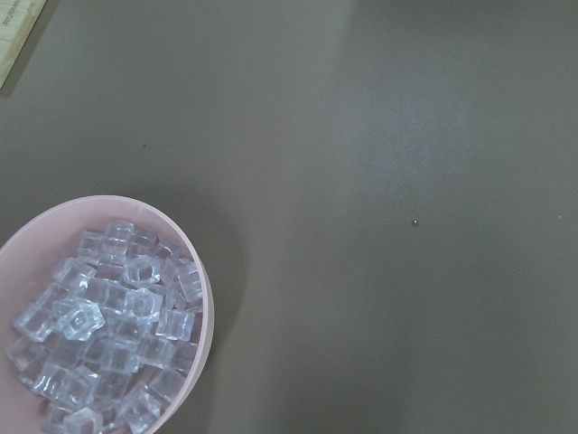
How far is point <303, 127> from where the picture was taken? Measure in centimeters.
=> 44.5 cm
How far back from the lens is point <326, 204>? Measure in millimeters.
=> 414 mm
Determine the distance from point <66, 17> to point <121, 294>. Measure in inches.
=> 16.5 in
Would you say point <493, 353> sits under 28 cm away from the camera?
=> No
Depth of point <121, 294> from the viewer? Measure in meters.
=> 0.348 m
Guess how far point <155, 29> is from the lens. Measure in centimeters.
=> 52.2 cm
